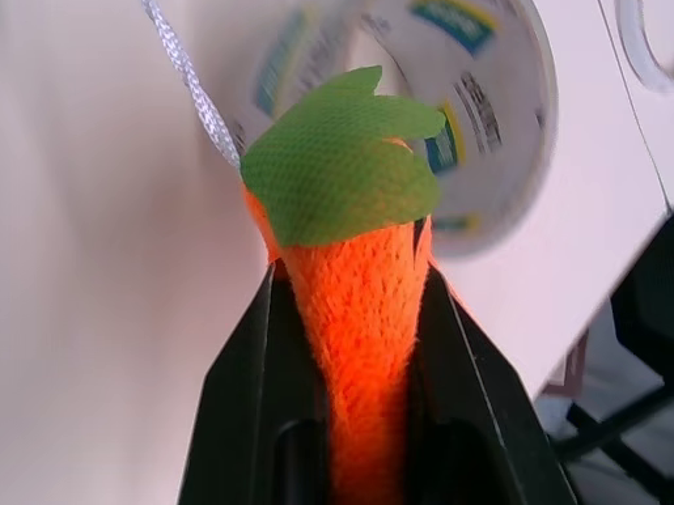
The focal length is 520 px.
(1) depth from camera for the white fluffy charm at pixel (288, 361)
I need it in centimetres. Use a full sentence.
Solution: I can't spot any white fluffy charm.
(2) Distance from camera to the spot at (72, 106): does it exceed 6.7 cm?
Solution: Yes
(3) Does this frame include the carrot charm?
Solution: Yes
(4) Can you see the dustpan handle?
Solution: No
